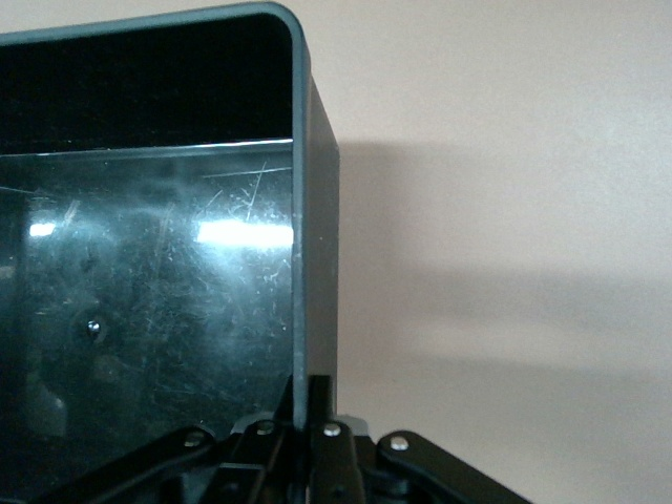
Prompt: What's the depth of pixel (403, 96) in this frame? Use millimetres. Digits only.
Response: 240

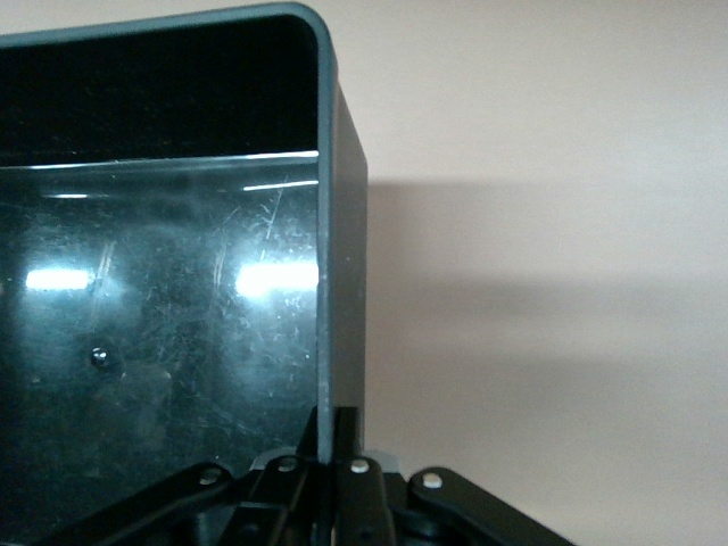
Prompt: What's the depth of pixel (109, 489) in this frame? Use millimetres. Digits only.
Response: 235

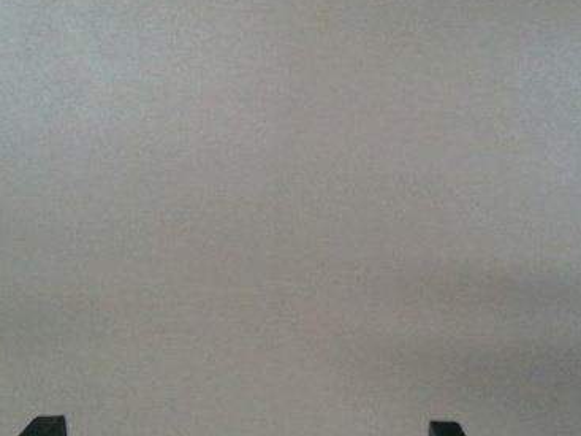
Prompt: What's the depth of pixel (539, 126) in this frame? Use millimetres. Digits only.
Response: 539

